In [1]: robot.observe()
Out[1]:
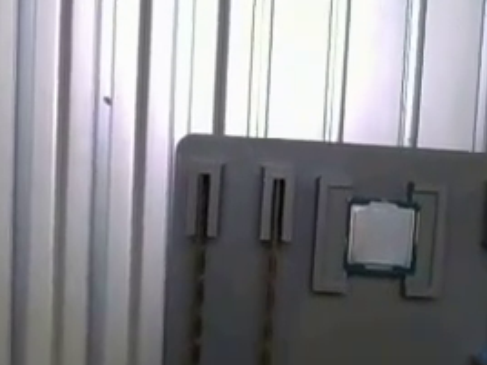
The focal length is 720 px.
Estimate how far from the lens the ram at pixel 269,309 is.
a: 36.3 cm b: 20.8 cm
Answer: a
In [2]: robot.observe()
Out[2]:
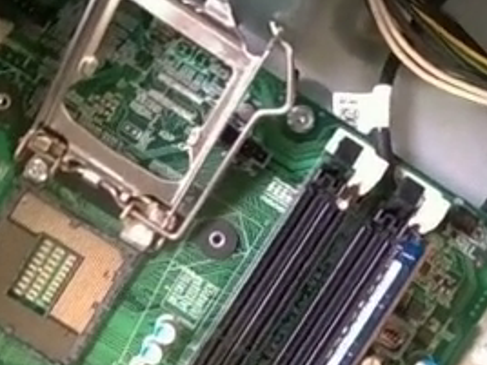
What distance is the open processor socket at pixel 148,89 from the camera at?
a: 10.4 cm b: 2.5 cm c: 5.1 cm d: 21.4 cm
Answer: d
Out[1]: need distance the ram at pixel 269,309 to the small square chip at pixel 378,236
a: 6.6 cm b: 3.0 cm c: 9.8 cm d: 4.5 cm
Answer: a
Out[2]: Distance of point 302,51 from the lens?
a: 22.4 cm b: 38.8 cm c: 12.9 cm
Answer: a
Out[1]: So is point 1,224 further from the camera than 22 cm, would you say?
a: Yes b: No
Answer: a
